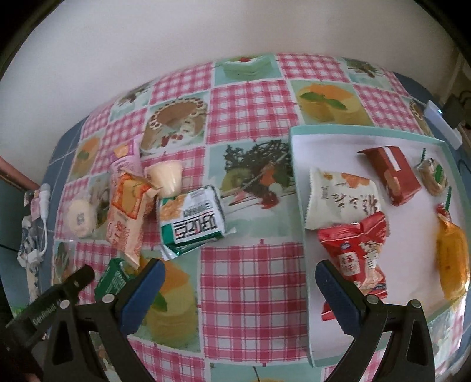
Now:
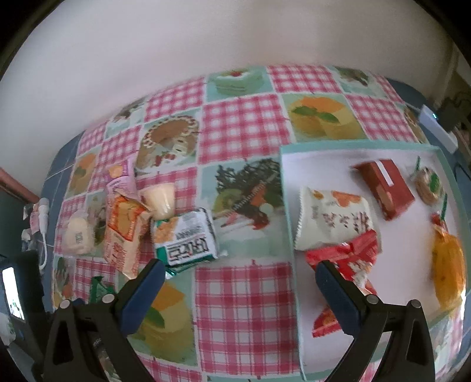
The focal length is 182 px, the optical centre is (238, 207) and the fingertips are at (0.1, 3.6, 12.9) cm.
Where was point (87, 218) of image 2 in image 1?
[90, 199]
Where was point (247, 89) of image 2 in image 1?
[256, 74]
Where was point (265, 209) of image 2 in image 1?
[274, 188]
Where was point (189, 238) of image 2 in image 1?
[197, 215]
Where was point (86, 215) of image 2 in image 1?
[89, 196]
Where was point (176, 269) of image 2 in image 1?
[182, 247]
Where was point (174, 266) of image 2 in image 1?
[180, 244]
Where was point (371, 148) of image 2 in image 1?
[379, 135]
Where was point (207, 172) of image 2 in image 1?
[215, 151]
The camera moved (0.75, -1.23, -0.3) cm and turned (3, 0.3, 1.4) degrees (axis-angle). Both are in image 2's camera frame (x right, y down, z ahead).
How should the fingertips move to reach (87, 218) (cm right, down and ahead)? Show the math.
Same point in image 1: (90, 199)
Lens distortion: too large to triangulate
Estimated depth ≈ 20.1 cm
Right of the camera ≈ -22.5 cm
Down from the camera ≈ 1.6 cm
Offset = (right, down, depth) − fingertips = (-22.5, 1.6, 20.1) − (0.1, 3.6, 12.9) = (-22.6, -2.0, 7.2) cm
Is that point where the fingertips would close? no
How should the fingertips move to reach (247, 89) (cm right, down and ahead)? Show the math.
Same point in image 1: (256, 74)
Lens distortion: too large to triangulate
Estimated depth ≈ 25.3 cm
Right of the camera ≈ 1.4 cm
Down from the camera ≈ -19.5 cm
Offset = (right, down, depth) − fingertips = (1.4, -19.5, 25.3) − (0.1, 3.6, 12.9) = (1.3, -23.1, 12.4) cm
Is that point where the fingertips would close? no
